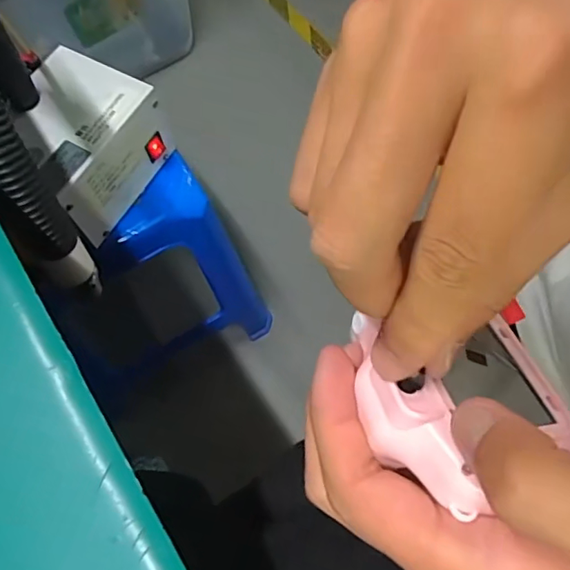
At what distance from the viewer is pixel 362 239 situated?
4.73 inches

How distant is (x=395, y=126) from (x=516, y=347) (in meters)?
0.10

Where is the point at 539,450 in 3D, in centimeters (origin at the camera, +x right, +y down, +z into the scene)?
(5.7, 3.7, 12.0)

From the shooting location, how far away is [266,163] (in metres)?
1.21

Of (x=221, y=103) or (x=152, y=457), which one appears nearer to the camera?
(x=152, y=457)

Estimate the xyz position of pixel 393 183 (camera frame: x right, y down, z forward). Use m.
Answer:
(0.024, -0.022, 0.116)

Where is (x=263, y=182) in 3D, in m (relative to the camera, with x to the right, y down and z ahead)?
(-0.046, -0.226, 1.177)

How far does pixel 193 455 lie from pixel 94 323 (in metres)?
0.26

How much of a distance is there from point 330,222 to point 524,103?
0.149 feet

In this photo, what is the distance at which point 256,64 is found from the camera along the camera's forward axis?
4.248ft

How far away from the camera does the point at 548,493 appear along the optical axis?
11.4 centimetres

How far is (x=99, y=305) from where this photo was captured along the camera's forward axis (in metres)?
0.88

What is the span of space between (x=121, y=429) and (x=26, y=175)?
0.58 m

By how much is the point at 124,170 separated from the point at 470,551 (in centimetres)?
52.7

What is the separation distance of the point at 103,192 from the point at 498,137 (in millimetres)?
515

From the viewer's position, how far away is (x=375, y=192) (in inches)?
4.58

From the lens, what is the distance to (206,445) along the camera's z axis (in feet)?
2.77

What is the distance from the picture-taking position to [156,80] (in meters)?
1.18

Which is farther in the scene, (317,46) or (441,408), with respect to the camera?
(317,46)

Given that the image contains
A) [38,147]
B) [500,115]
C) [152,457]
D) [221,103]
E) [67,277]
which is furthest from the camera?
[221,103]

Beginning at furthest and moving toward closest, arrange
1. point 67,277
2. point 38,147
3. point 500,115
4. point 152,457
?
1. point 152,457
2. point 38,147
3. point 67,277
4. point 500,115

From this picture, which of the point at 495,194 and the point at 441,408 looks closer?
the point at 495,194

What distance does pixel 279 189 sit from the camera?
1176 millimetres
